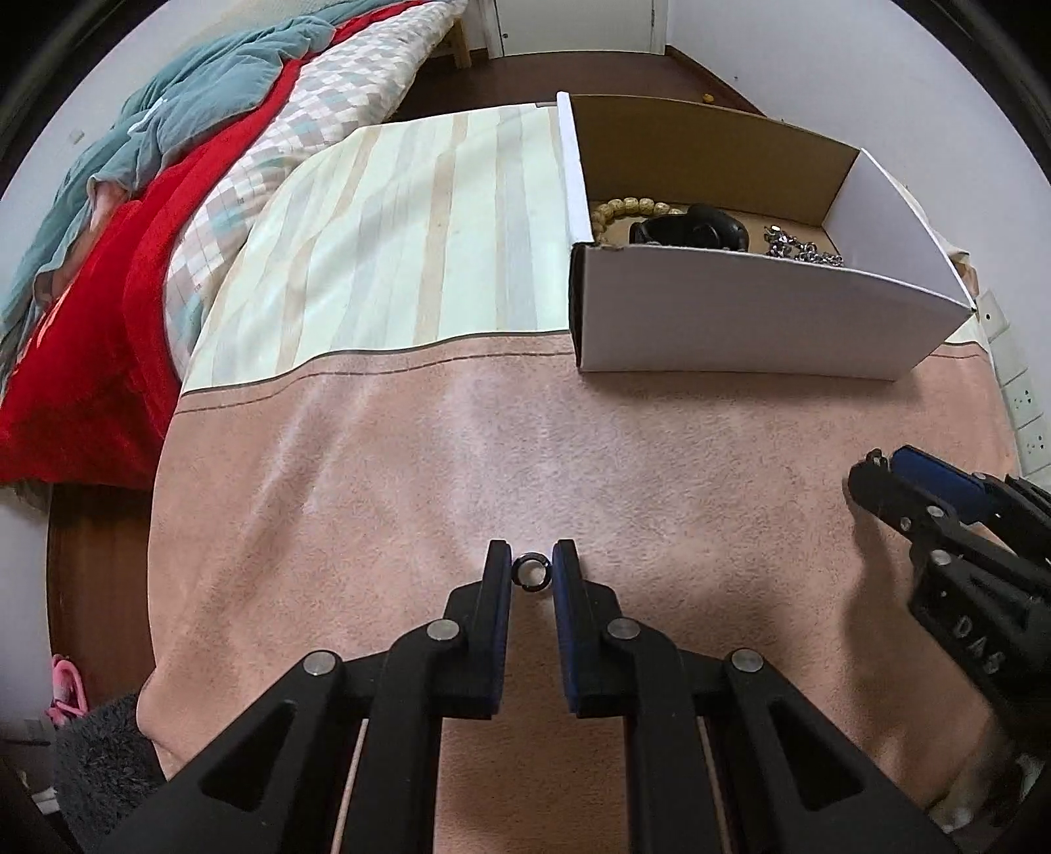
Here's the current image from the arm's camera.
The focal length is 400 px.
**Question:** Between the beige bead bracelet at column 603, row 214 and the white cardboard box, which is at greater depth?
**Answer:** the beige bead bracelet

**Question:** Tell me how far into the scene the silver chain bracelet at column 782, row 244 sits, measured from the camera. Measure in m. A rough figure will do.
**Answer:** approx. 0.18 meters

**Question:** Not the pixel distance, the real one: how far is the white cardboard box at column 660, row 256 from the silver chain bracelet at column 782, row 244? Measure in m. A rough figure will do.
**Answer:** approx. 0.15 meters

